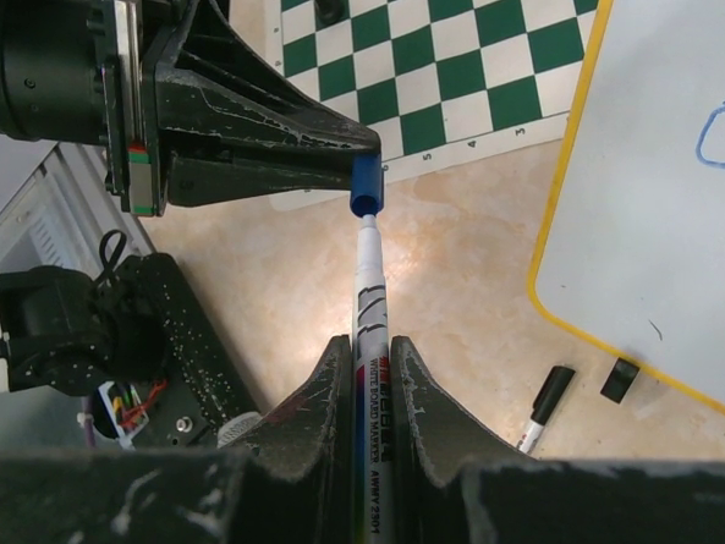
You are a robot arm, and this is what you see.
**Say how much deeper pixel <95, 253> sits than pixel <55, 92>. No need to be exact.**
0.38 metres.

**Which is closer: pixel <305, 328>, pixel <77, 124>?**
Pixel <77, 124>.

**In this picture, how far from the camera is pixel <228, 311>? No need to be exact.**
0.49 metres.

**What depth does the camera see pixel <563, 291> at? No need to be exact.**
0.32 metres.

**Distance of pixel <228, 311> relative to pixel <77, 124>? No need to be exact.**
0.29 metres.

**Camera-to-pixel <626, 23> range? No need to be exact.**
0.22 metres.

